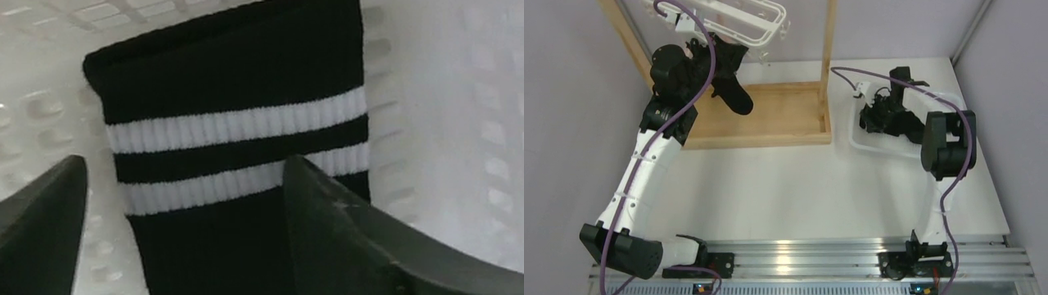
Along the approach direction, how far must the gripper still advance to reach the white-striped black sock at (231, 75)? Answer in a sentence.
Depth-wise, along the approach, the white-striped black sock at (231, 75) lies in front of the fingers by 0.017 meters.

Estimate the left/right move needed to align the gripper with the white-striped black sock at (231, 75). Answer in a sentence.
Measured left/right from the fingertips, the white-striped black sock at (231, 75) sits 0.013 meters right.

